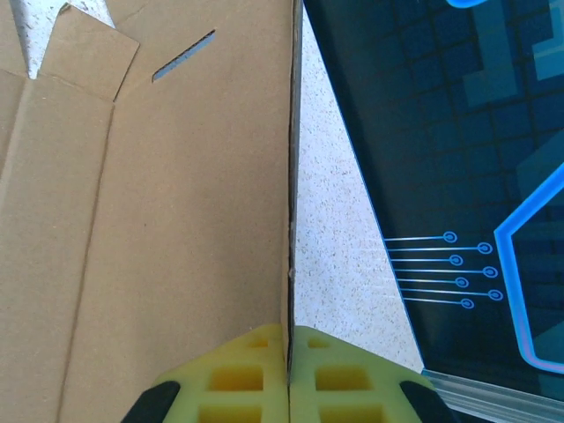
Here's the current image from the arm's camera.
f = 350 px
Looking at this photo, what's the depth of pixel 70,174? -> Approx. 22.0cm.
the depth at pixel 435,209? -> Approx. 45.7cm.
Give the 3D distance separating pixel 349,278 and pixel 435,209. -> Approx. 15.0cm.
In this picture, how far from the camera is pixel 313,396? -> Approx. 5.9cm.
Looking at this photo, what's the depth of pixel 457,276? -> Approx. 48.3cm.
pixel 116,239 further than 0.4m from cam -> No.
